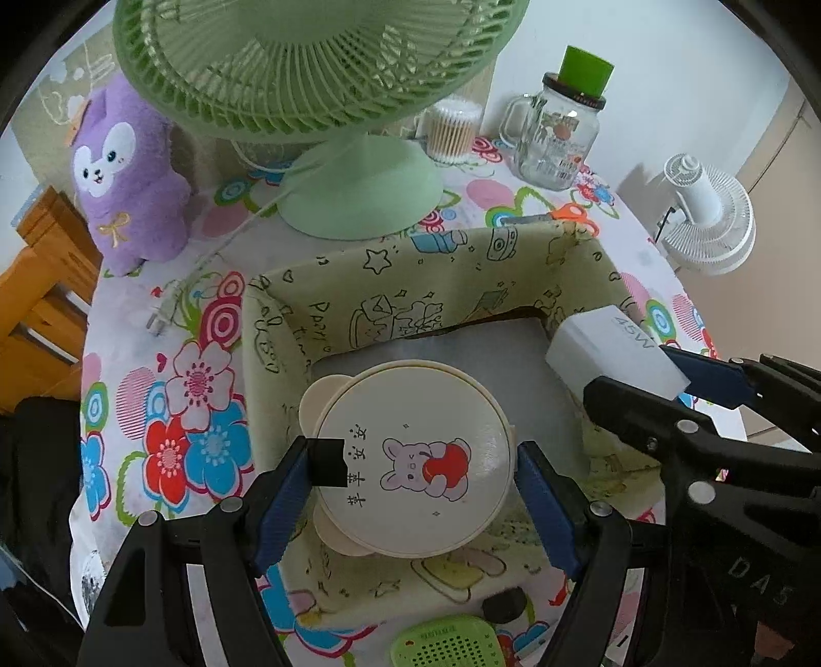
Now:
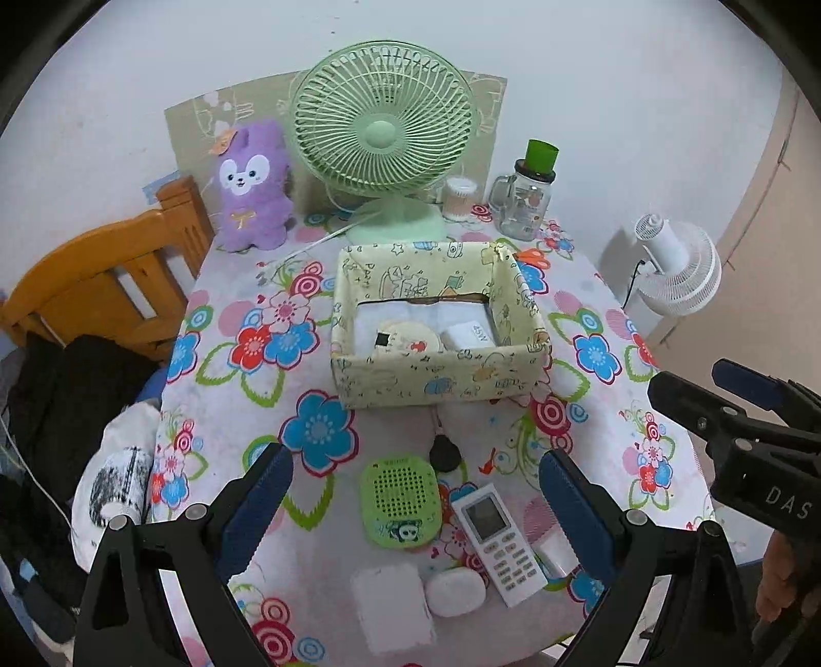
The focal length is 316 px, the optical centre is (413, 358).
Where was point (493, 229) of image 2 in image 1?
[508, 172]
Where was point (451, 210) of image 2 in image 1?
[442, 148]
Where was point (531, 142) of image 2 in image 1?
[570, 51]
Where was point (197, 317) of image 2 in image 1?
[92, 406]
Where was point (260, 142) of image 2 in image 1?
[120, 104]
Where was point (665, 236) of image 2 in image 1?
[702, 184]
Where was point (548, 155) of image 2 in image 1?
[598, 71]
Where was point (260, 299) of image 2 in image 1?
[161, 362]
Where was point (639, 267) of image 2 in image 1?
[669, 216]
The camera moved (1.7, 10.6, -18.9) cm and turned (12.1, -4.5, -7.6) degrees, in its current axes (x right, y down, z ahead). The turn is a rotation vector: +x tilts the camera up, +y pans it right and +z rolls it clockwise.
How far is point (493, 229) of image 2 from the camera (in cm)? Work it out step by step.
Same point in image 1: (508, 172)
Lens distortion: too large to triangulate
Depth by eye ≈ 54.4 cm
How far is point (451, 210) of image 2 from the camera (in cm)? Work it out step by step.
Same point in image 1: (442, 148)
Lens distortion: too large to triangulate
Depth by eye ≈ 53.6 cm
